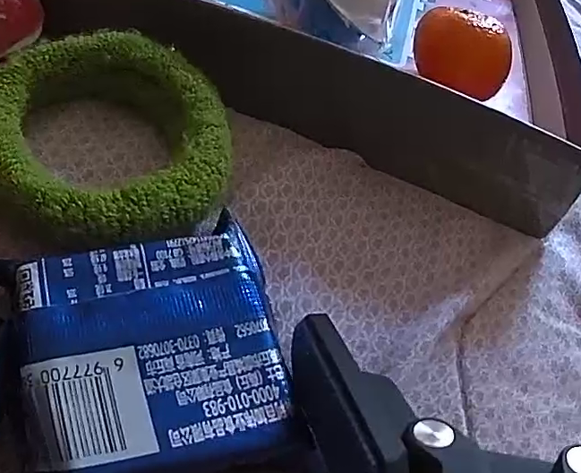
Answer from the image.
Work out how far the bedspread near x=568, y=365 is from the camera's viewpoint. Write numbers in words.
fifteen centimetres
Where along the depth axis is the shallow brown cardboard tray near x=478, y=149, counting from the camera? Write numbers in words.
seventeen centimetres
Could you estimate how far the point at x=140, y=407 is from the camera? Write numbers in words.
ten centimetres
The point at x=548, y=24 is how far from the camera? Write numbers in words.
twenty-five centimetres
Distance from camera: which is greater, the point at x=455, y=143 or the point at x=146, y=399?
the point at x=455, y=143
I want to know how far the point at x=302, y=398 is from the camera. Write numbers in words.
eleven centimetres
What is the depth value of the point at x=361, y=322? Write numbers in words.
fourteen centimetres
